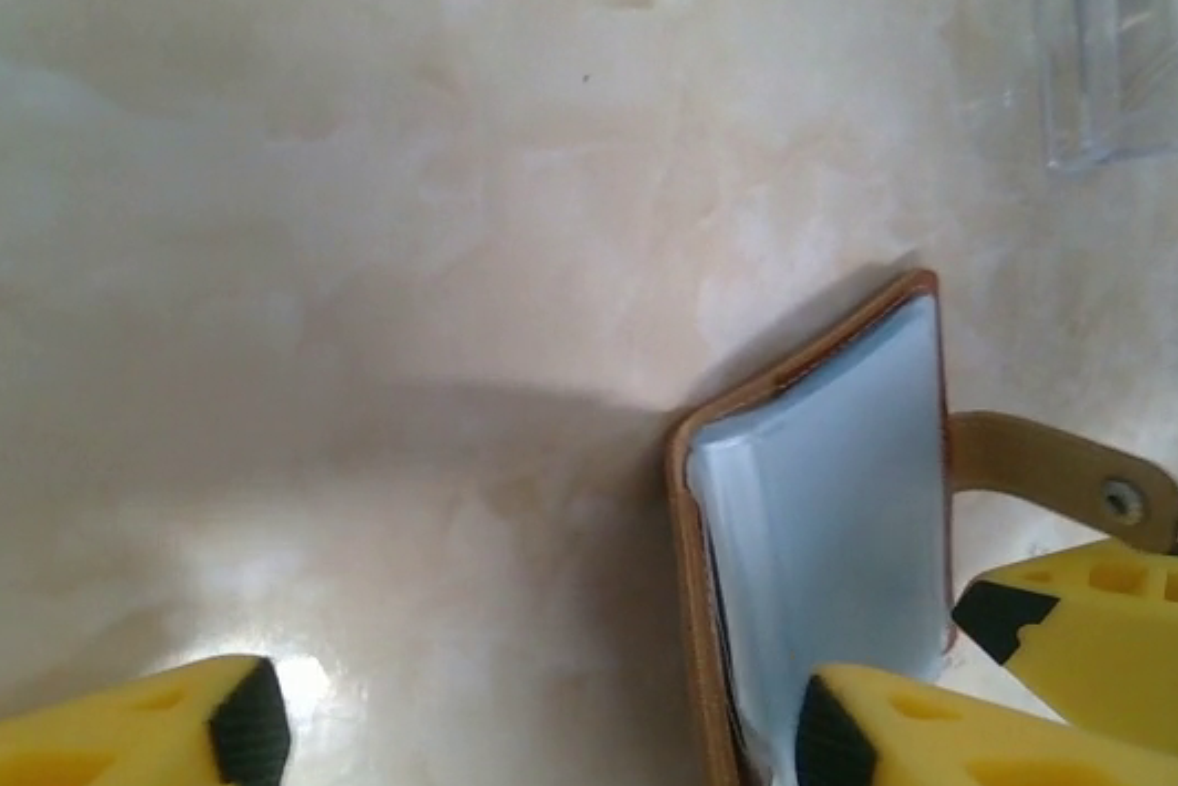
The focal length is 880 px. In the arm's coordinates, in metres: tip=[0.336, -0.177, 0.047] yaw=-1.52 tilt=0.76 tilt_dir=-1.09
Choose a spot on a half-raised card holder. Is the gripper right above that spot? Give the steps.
Half-raised card holder: at (835, 488)
Spot straight below the gripper: (383, 606)
Offset right in the image ~ 0.089 m
Offset up in the image ~ 0.002 m
Image right, in the arm's axes = (cos(yaw), sin(yaw)) = (cos(-1.52), sin(-1.52)) = (0.051, -0.999)
Image up, in the arm's axes = (-sin(yaw), cos(yaw)) = (0.999, 0.051)
Move = offset right * image right + offset up * image up = 0.089 * (0.051, -0.999) + 0.002 * (0.999, 0.051) = (0.007, -0.089) m
New position = tip + move = (0.336, -0.177) + (0.007, -0.089) = (0.343, -0.266) m
Length of the move = sqrt(0.007**2 + (-0.089)**2) = 0.089 m
Lined up (within 0.02 m)? 0.089 >= 0.02, so no
